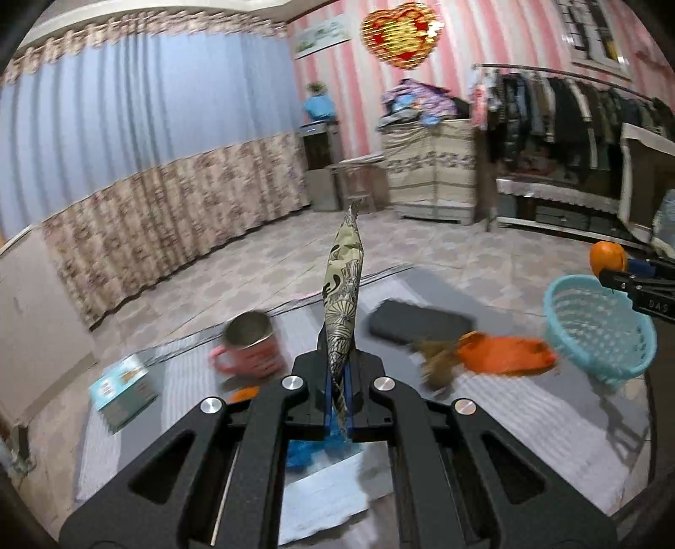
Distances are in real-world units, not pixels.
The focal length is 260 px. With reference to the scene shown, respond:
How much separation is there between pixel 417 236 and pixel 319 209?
1434 millimetres

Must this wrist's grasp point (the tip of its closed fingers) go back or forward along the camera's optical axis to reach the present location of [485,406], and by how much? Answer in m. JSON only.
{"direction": "forward", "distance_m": 0.093}

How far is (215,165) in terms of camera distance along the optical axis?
6.963 feet

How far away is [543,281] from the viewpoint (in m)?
1.102

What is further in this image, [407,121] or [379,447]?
[407,121]

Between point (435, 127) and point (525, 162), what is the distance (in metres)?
0.904

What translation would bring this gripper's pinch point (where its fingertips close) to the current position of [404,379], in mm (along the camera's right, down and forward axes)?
(82, 98, 157)

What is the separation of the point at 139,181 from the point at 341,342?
226.1 centimetres

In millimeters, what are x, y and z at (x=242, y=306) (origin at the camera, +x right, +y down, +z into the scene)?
(-534, 211, 1394)

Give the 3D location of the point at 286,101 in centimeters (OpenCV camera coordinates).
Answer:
(-58.1, -193.2, 252.2)

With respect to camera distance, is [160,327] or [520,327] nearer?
[520,327]

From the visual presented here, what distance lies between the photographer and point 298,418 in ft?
0.220

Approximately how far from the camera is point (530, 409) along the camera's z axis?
19.7 cm

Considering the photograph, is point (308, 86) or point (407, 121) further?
point (308, 86)

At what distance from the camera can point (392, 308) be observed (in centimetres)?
39.1

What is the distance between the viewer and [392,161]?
2.061 meters

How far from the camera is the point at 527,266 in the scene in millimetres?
1248

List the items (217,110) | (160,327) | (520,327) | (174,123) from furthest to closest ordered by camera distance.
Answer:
(217,110) → (174,123) → (160,327) → (520,327)

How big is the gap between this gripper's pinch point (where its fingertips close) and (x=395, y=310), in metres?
0.271

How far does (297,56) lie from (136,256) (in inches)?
111.41

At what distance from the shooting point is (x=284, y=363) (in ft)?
1.086

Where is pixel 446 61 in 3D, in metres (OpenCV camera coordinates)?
(0.994, -1.889, 1.654)

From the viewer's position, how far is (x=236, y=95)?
2.050 meters

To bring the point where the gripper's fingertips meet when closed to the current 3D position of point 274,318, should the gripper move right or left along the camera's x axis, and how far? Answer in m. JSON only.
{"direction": "left", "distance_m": 0.106}

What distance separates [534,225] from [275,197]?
2.538m

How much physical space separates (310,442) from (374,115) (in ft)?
9.169

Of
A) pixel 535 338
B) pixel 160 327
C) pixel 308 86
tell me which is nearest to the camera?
pixel 535 338
